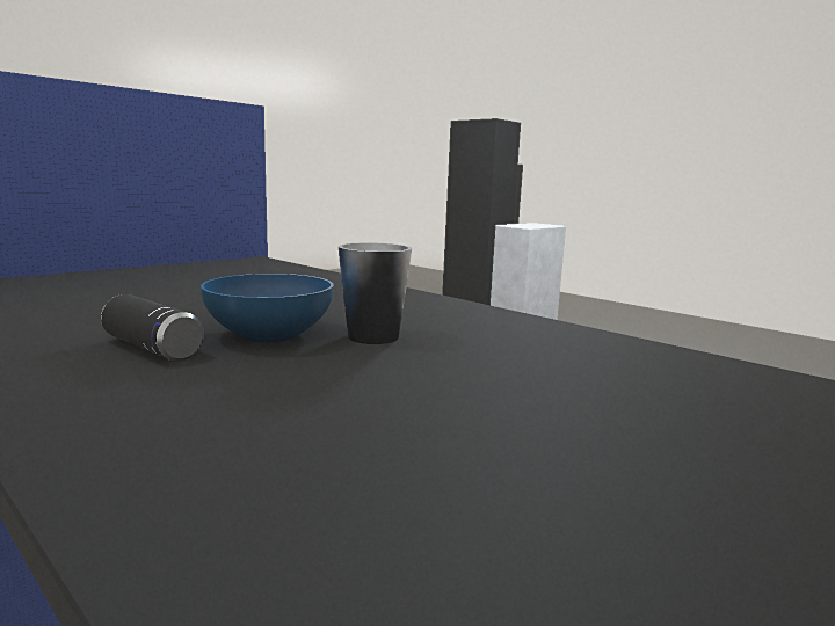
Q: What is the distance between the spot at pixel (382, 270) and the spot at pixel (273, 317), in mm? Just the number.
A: 135
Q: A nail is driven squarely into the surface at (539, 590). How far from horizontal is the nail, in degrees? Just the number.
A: 90
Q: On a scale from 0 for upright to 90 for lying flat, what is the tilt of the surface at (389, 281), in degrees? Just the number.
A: 7
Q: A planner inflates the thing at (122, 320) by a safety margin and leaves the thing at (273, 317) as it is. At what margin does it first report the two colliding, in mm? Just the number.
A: 27
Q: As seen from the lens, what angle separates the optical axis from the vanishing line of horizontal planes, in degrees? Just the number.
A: 13
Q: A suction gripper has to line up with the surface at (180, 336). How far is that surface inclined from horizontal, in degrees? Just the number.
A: 90
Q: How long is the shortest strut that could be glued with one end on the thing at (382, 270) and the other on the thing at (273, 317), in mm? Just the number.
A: 11
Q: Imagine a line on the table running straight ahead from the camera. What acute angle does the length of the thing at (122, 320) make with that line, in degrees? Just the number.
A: 52
